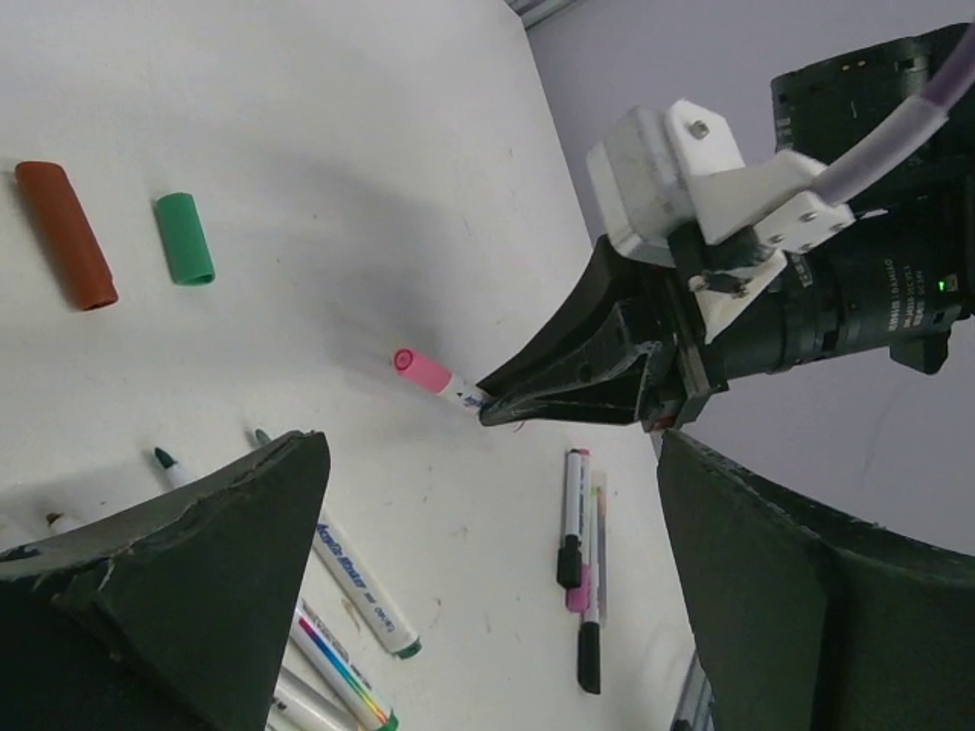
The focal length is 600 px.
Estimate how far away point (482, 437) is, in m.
0.35
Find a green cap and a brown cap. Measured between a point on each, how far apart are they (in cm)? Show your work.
Green cap: at (185, 242), depth ≈ 20.1 cm
Brown cap: at (46, 186), depth ≈ 16.5 cm
Difference across the image ≈ 2.2 cm
Depth difference = 20.1 - 16.5 = 3.6 cm
Total distance = √(difference across the image² + depth difference²) = √(2.2² + 3.6²) = 4.2 cm
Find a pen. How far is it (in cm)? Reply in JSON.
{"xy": [576, 460], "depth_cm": 44.0}
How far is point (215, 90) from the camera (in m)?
0.24
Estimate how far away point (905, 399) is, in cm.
58.0
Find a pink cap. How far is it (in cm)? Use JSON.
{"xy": [412, 364], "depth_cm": 25.0}
